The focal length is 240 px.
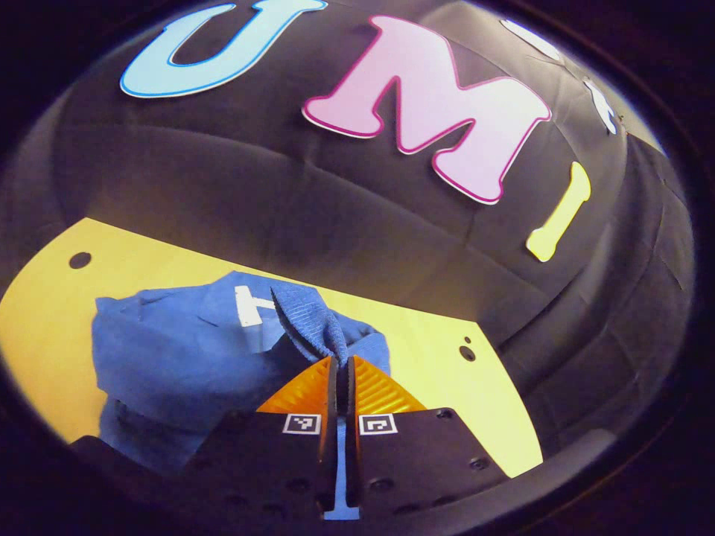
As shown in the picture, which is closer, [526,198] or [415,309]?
[526,198]

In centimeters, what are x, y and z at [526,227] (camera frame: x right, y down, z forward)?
(34.7, -9.7, 39.3)

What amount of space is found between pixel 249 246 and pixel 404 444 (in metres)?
0.415

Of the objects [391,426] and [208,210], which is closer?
[391,426]

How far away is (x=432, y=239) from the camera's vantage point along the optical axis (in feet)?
1.329

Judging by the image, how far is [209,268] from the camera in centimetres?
37.9

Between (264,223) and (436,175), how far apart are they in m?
0.291

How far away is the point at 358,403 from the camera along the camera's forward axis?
86 mm

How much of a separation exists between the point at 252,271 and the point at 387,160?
0.326 meters

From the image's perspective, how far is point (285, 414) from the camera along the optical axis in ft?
0.231

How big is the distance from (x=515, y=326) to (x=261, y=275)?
77.0cm

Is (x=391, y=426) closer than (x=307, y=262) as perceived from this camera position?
Yes

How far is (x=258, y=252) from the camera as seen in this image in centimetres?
40.7

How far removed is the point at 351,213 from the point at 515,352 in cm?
83.9

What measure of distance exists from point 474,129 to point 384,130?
0.456 ft

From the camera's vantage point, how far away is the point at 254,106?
23.7 centimetres

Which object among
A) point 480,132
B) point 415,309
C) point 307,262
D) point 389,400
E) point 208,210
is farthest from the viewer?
point 415,309

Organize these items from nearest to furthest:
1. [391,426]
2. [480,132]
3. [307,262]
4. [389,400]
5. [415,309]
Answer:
[391,426] < [389,400] < [480,132] < [307,262] < [415,309]

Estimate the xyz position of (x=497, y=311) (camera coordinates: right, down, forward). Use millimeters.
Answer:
(391, 132, 573)

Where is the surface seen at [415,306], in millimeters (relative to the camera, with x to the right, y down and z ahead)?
(132, 98, 525)

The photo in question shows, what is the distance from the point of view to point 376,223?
14.93 inches

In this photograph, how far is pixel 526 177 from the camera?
0.324 m

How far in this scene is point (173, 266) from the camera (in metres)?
0.336
